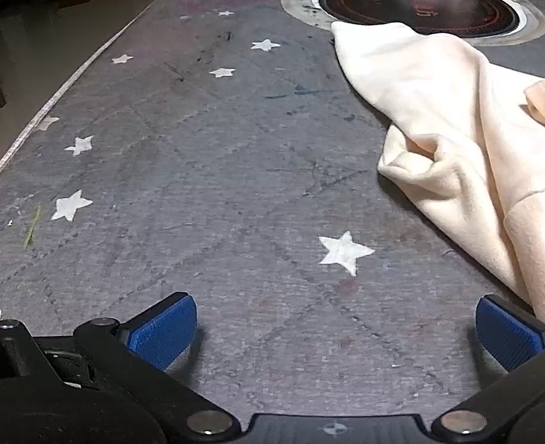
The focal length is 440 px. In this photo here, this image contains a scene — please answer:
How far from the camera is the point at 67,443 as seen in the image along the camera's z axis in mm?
55

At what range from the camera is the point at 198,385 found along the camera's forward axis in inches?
6.11

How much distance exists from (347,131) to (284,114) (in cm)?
4.6

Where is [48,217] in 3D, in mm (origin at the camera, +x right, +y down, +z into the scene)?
(-133, 0, 232)

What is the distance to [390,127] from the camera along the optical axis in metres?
0.237

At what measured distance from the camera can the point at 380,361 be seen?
0.154 m

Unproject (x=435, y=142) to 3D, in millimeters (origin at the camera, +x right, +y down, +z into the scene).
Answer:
(78, -38, 197)

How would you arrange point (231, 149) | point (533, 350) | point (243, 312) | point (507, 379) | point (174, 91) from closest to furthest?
point (507, 379) → point (533, 350) → point (243, 312) → point (231, 149) → point (174, 91)

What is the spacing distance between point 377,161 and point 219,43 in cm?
22.3

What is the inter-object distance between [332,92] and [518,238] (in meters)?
0.181

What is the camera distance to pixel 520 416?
60 millimetres

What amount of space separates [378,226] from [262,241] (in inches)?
2.15

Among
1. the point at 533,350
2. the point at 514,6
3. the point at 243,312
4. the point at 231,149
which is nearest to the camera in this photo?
the point at 533,350

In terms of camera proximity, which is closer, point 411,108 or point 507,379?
point 507,379

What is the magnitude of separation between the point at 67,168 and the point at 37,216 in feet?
0.145

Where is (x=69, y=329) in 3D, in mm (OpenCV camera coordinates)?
(-93, 49, 178)

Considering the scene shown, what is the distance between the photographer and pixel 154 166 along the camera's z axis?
0.253 meters

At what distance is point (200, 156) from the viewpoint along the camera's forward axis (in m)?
0.254

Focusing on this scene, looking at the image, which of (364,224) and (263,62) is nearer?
(364,224)

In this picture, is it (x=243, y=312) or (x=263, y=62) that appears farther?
(x=263, y=62)

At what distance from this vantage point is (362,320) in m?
0.167

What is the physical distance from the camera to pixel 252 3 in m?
0.456

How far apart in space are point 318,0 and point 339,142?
0.953 ft
